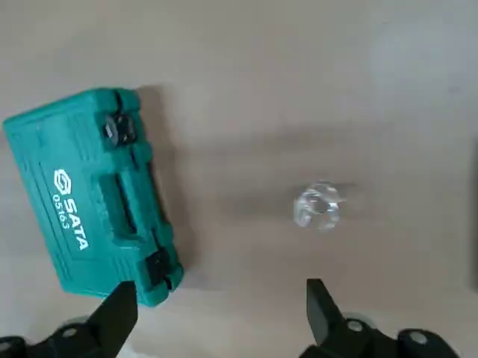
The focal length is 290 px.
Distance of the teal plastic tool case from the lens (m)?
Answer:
0.427 m
